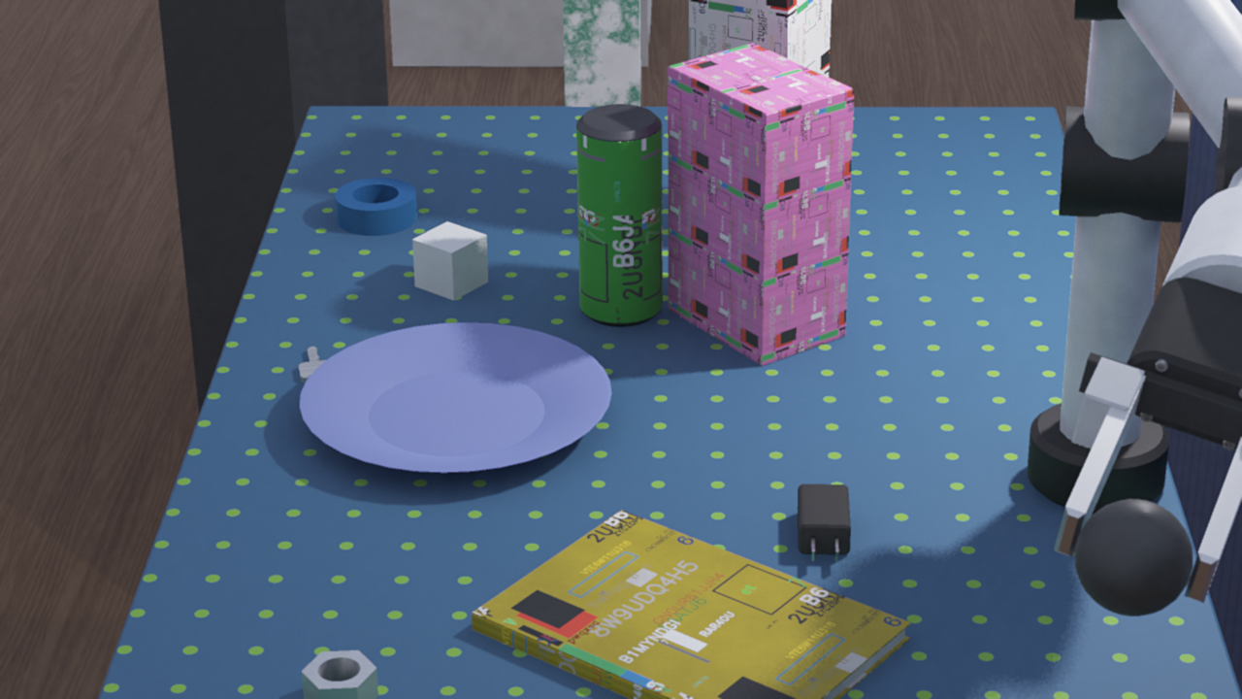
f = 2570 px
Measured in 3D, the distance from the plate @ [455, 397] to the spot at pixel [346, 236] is 0.25 m.
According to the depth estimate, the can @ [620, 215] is 1.60 m from the camera.
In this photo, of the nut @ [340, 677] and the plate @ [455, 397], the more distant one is the plate.
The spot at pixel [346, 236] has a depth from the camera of 1.76 m.
